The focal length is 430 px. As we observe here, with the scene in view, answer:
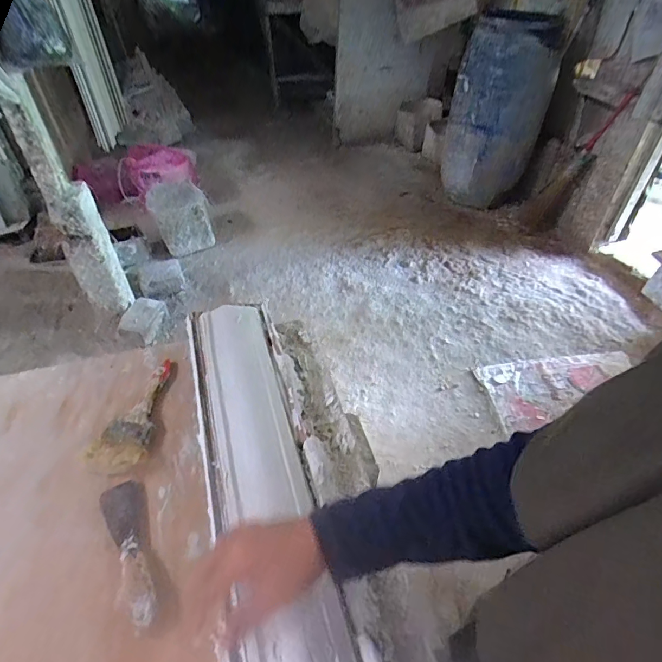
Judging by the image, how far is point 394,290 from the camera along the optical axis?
6.999 feet

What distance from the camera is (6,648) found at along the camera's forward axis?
436mm

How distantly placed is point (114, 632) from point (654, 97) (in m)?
2.830

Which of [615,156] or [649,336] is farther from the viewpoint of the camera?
[615,156]

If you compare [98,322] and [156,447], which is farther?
[98,322]

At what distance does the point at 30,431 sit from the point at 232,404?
300mm

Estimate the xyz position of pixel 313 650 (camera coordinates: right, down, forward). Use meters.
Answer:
(-0.015, 0.285, 0.391)

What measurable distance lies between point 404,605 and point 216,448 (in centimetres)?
27.0

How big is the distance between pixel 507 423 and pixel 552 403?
0.216m

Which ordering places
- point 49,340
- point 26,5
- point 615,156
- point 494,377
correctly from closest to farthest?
point 26,5, point 494,377, point 49,340, point 615,156

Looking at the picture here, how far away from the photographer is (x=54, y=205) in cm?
152.1

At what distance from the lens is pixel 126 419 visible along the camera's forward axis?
0.606 metres

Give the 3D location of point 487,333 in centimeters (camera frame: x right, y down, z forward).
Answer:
(71.6, 0.9, 196.7)

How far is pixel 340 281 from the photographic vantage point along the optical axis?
2.215 metres

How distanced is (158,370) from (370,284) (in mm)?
1615

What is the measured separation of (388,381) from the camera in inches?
68.72

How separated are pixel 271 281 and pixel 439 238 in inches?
39.41

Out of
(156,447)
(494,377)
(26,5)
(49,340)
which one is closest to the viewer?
(156,447)

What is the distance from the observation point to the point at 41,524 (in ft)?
1.680

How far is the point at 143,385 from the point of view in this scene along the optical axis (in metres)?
0.649

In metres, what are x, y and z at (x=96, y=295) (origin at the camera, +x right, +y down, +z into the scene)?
(-0.997, -0.153, 1.821)

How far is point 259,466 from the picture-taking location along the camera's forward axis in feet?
1.674

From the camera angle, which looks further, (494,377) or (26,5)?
(494,377)
